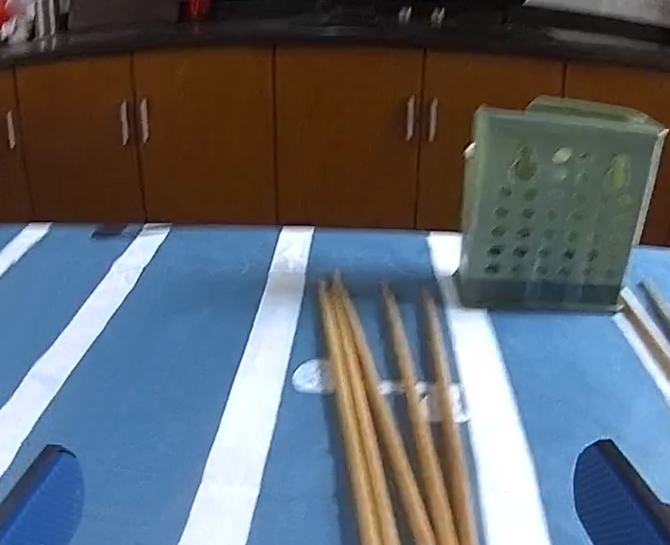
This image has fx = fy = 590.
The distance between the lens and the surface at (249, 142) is 60.6 inches.
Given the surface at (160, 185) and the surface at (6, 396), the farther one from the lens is the surface at (160, 185).
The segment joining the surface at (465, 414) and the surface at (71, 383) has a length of 9.1 inches.
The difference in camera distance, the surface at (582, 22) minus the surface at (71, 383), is 60.4 inches.
